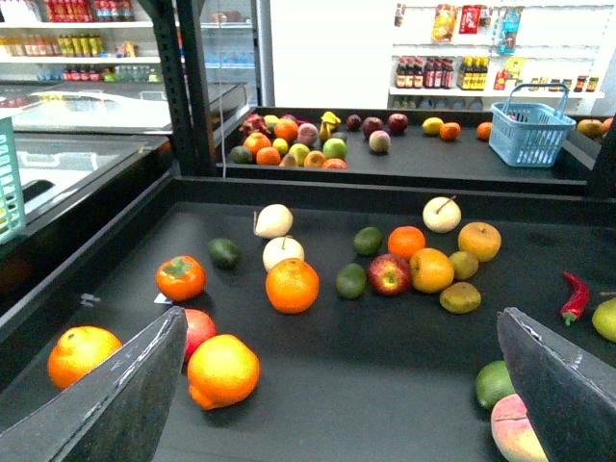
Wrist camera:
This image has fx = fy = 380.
1. I'd like to know the width of the likeliest lemon. I need it in cm.
8.3
2. Would the red apple make it through a 20cm-wide passage?
yes
3. Given the red apple and the shelf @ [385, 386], return the one farther from the camera.
red apple
4. Could you estimate how far the likeliest lemon is from the camera in cm?
72.9
